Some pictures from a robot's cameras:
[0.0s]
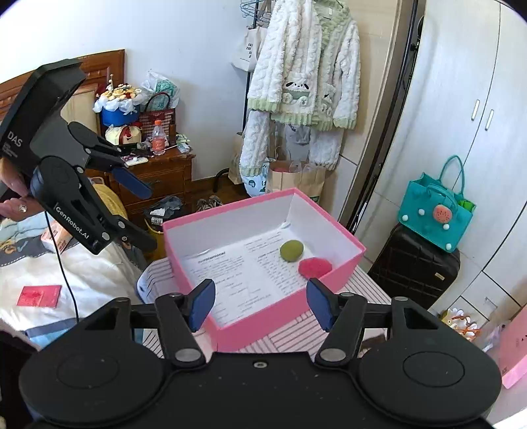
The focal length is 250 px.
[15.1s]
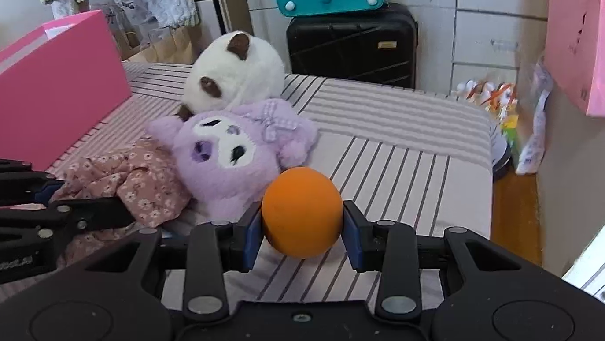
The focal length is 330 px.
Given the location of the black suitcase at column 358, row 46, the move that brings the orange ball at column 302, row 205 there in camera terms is 0.150 metres to the right, 0.263 metres up and 0.695 metres forward.
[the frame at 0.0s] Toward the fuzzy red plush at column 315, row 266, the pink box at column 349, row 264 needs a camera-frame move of 0.044 metres to the left, 0.013 metres down and 0.069 metres forward.
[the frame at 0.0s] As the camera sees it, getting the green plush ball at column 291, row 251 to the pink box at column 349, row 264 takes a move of 0.084 metres to the right, 0.014 metres down and 0.100 metres back.
